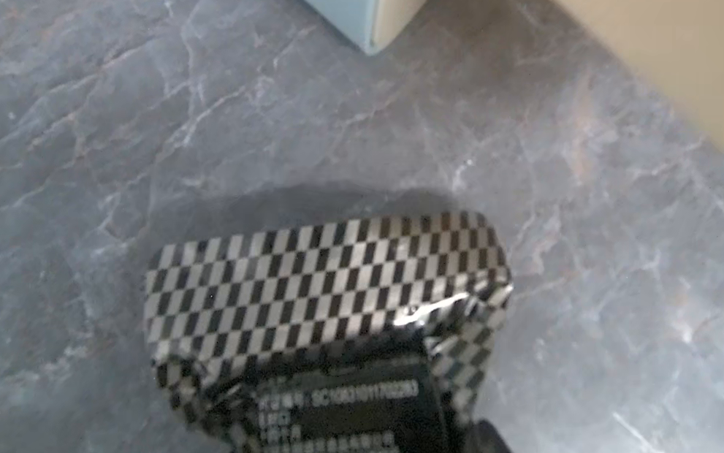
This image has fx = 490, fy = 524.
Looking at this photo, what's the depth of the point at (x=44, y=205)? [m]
Approximately 0.108 metres

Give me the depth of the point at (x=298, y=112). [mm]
Approximately 112 millimetres

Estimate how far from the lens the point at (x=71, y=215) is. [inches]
Approximately 4.3 inches

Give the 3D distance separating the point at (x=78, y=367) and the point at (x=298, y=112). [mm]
Approximately 68 millimetres

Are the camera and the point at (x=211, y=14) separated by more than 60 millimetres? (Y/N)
Y

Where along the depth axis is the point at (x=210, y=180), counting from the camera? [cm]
Approximately 11.0 centimetres

